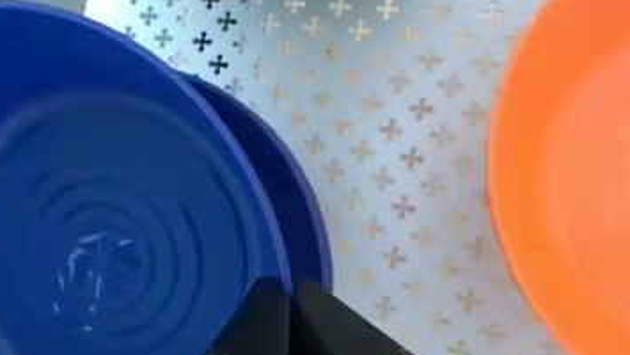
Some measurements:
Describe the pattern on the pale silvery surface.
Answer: It has rows of small cross-shaped marks, like plus signs.
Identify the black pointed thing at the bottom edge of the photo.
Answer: It looks like the tips of the gripper's fingers.
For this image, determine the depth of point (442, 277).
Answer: approximately 174 mm
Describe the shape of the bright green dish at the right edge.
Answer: It's orange, not green, and looks round.
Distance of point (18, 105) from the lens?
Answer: approximately 140 mm
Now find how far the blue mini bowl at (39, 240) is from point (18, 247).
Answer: approximately 7 mm
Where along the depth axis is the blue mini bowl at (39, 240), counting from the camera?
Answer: approximately 149 mm
